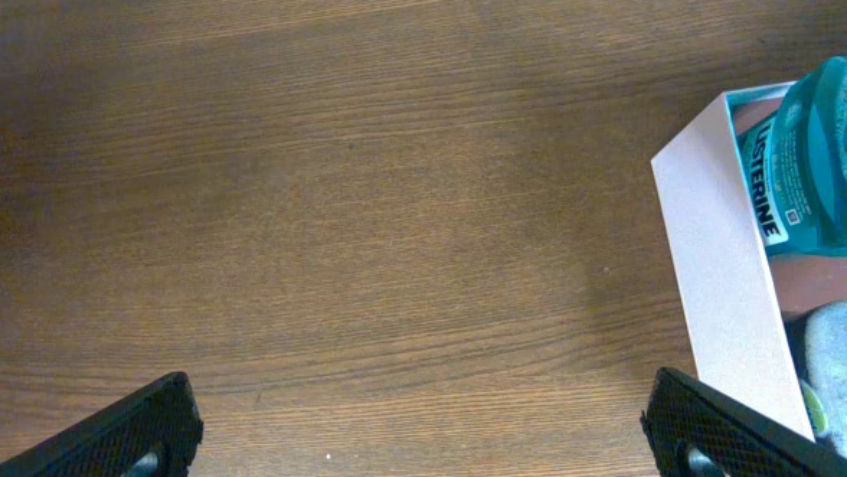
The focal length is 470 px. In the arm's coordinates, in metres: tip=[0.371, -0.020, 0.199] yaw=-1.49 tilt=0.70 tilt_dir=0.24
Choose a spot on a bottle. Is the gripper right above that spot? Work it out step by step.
Bottle: at (821, 157)
Where the gripper would land: (465, 358)
Gap right in the picture ≈ 0.140 m
Gap up in the picture ≈ 0.080 m
Picture right, in the arm's axes = (cos(yaw), sin(yaw)) = (cos(-1.49), sin(-1.49)) = (0.081, -0.997)
Picture up, in the arm's axes = (-sin(yaw), cos(yaw)) = (0.997, 0.081)
Move = gap right × picture right + gap up × picture up = 0.140 × (0.081, -0.997) + 0.080 × (0.997, 0.081) = (0.091, -0.133) m
New position = tip + move = (0.371, -0.020) + (0.091, -0.133) = (0.462, -0.153) m
Length of the move = √(0.091² + (-0.133)²) = 0.161 m
Lined up (within 0.02 m)? 0.161 ≥ 0.02, so no
